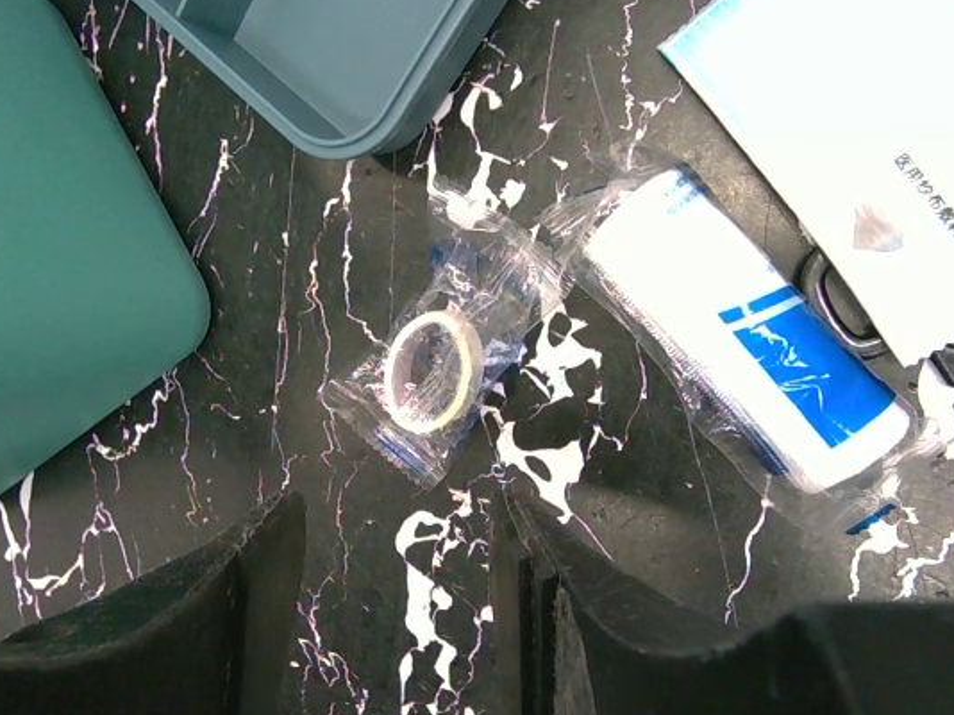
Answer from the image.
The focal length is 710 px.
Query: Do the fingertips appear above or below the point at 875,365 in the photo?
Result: below
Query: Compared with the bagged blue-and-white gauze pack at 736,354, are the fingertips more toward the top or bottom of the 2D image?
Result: bottom
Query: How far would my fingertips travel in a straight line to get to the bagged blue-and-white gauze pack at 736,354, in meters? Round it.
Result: 0.09
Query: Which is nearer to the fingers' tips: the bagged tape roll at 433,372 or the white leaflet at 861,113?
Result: bagged tape roll
